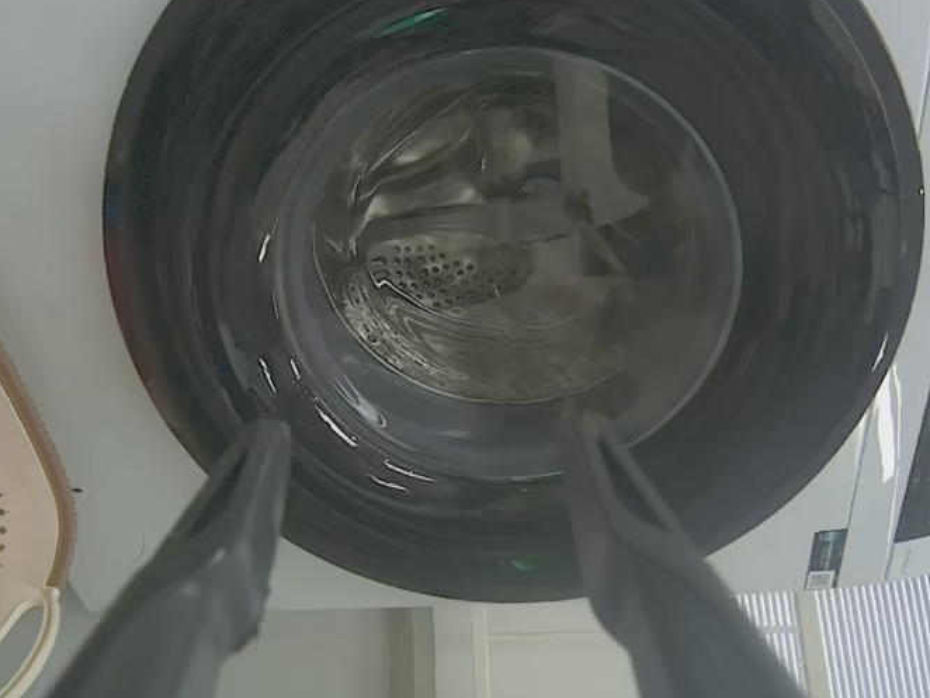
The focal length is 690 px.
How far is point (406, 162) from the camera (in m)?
0.463
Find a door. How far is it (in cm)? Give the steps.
Pixel: (825, 256)
Edges: (106, 252), (920, 252)
Apparent size = 920 - 106 = 814 px
Actual size ≈ 49.3 cm
Depth = focal length · actual size / apparent size = 690 · 49.3 / 814 = 41.8 cm
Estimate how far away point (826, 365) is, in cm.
42.8
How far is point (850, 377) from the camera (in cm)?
42.4
